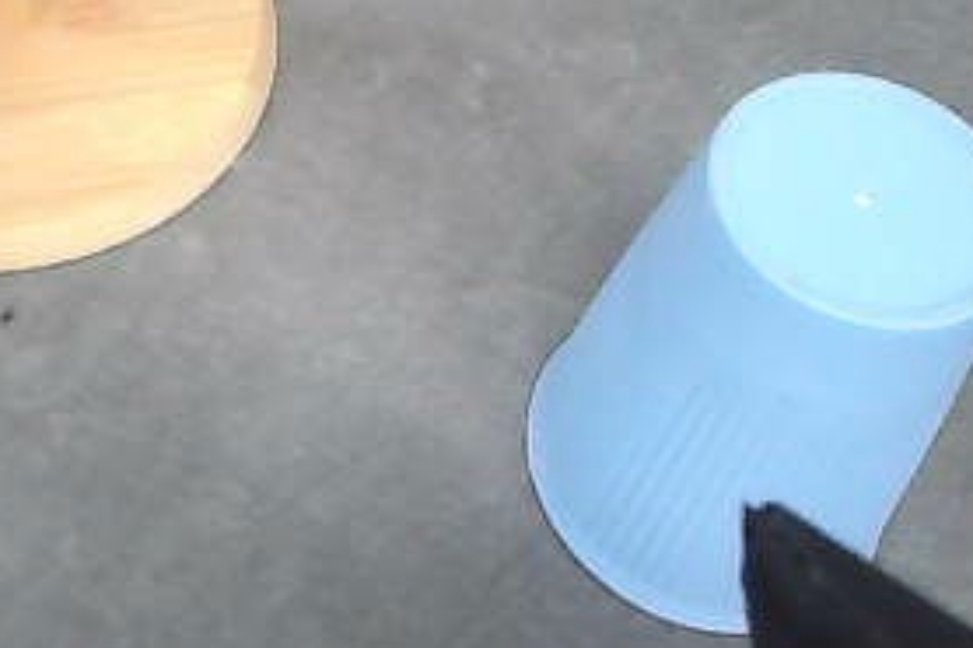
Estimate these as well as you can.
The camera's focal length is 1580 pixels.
The real-world width of the blue cup at (778, 338) is close to 6.7 centimetres.
The distance from the camera to the blue cup at (778, 338) is 28.0 centimetres.
